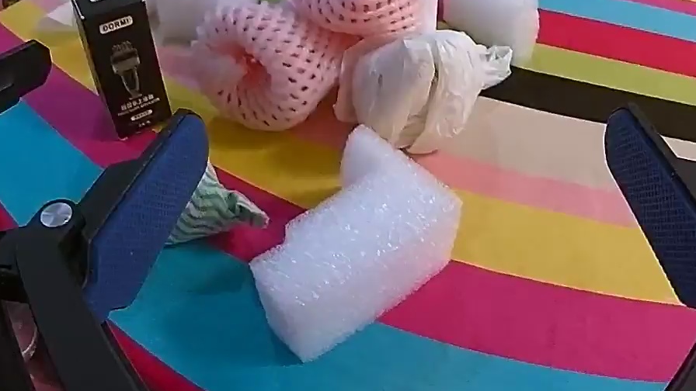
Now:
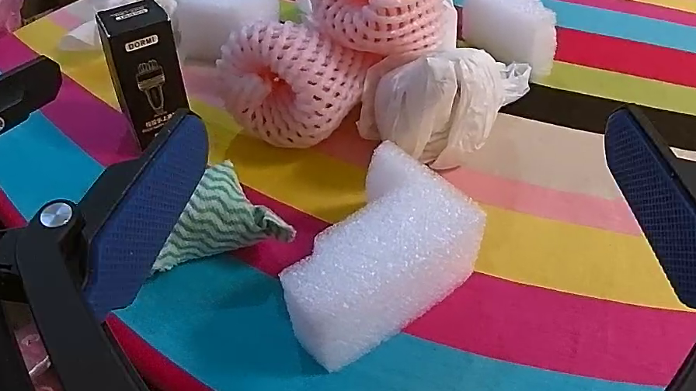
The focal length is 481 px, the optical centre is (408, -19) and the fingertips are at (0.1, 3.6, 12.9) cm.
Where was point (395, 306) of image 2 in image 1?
[369, 296]
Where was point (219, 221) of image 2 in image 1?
[192, 207]
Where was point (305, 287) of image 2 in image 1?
[275, 276]
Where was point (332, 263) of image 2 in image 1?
[303, 251]
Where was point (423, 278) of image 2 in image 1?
[397, 267]
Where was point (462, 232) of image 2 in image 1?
[437, 220]
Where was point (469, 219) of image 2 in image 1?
[444, 207]
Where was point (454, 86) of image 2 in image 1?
[431, 69]
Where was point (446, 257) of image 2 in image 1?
[421, 246]
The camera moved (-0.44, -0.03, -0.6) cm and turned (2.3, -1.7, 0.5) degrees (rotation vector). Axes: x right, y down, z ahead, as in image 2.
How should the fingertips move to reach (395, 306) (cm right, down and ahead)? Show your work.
Match in image 1: (369, 296)
Lens distortion: too large to triangulate
Depth ≈ 14.7 cm
Right of the camera ≈ -0.5 cm
Down from the camera ≈ 12.0 cm
Offset = (right, down, depth) − fingertips = (-0.5, 12.0, 14.7) − (0.1, 3.6, 12.9) = (-0.6, 8.4, 1.8) cm
Between the fingers? no
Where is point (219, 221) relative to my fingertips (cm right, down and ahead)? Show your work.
Match in image 1: (192, 207)
Lens distortion: too large to triangulate
Depth ≈ 18.0 cm
Right of the camera ≈ -8.3 cm
Down from the camera ≈ 10.5 cm
Offset = (right, down, depth) − fingertips = (-8.3, 10.5, 18.0) − (0.1, 3.6, 12.9) = (-8.4, 6.9, 5.1) cm
Between the fingers? no
